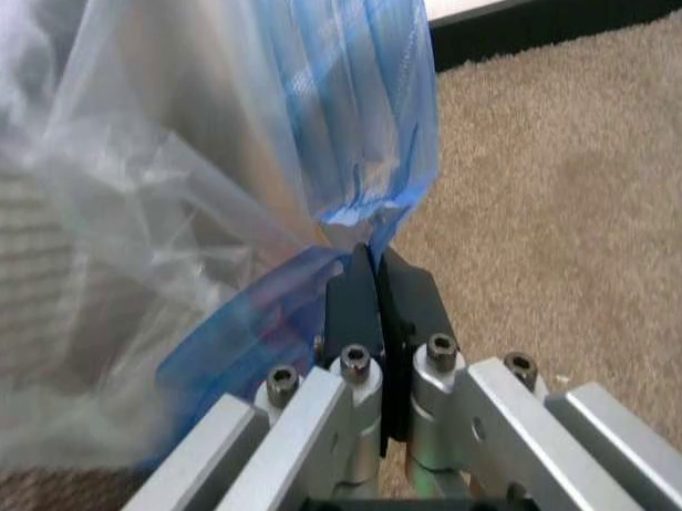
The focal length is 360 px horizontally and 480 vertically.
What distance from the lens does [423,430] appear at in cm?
9.0

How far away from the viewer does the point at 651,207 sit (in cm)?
30.9

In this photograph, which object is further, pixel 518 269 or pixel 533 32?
pixel 533 32

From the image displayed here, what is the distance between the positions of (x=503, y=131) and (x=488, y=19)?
0.331ft

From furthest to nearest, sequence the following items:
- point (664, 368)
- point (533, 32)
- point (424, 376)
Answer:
1. point (533, 32)
2. point (664, 368)
3. point (424, 376)

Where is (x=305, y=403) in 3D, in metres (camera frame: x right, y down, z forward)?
(-0.007, 0.022, 0.073)

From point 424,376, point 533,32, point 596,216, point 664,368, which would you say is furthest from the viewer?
point 533,32

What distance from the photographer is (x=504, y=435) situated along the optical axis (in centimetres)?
6.9

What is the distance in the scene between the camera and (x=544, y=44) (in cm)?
41.3

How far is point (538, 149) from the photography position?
1.179 ft

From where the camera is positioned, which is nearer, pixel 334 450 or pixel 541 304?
pixel 334 450

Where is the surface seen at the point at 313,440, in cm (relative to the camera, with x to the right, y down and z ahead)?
(-0.5, 2.6, 6.6)

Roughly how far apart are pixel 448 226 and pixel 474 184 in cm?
4.6

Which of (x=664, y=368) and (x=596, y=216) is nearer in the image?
(x=664, y=368)

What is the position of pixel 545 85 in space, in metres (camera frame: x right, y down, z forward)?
(0.222, -0.138, 0.392)

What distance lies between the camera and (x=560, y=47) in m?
0.411

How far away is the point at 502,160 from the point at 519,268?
96 mm

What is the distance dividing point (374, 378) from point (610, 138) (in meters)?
0.378

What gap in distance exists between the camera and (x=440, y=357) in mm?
88

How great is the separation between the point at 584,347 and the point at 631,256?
78mm

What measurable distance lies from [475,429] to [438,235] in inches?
10.71

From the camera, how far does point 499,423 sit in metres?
0.070

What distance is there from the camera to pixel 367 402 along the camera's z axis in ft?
0.271
